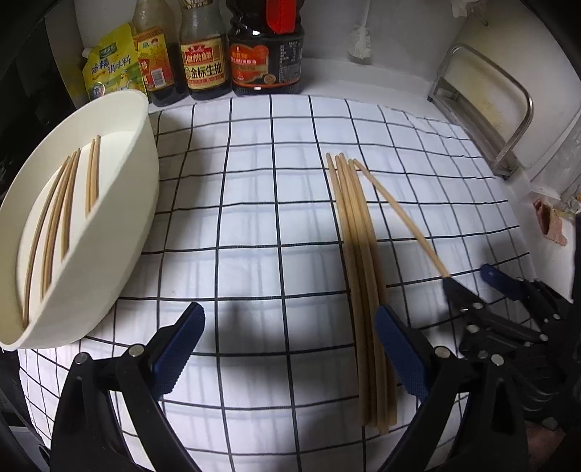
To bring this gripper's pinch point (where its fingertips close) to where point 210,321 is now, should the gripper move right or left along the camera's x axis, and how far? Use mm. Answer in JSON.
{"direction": "left", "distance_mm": 54}

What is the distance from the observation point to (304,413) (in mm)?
116

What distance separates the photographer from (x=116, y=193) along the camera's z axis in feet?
0.310

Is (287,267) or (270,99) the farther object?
(270,99)

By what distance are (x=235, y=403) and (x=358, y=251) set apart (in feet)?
0.473

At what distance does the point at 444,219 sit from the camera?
18.8cm

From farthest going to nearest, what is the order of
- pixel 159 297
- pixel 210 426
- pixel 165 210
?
pixel 165 210
pixel 159 297
pixel 210 426

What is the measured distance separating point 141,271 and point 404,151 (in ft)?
0.971

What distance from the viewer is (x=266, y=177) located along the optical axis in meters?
0.194

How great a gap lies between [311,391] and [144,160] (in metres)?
0.194

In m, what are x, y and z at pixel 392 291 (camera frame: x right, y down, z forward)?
(0.079, 0.037, 0.156)

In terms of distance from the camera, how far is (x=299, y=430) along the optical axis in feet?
0.360

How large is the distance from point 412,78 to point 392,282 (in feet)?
1.351

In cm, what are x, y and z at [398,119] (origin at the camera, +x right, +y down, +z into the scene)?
(14.3, -16.4, 23.6)

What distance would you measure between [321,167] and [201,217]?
119 mm

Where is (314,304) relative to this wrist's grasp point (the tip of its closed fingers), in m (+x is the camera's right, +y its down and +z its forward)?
(0.017, 0.007, 0.019)

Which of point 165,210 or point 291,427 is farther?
point 165,210

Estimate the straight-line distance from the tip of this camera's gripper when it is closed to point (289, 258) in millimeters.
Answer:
41

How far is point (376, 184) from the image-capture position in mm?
199

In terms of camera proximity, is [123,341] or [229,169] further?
[229,169]

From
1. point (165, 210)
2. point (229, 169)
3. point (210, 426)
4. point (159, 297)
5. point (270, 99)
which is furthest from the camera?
point (270, 99)

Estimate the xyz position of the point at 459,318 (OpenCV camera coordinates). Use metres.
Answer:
(0.149, 0.066, 0.146)

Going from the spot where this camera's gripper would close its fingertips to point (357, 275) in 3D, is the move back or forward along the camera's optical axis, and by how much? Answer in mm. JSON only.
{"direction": "forward", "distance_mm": 29}

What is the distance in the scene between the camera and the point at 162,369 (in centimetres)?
6.2

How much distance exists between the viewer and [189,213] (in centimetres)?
17.5

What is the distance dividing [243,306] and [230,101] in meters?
0.227

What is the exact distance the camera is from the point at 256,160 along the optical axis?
203mm
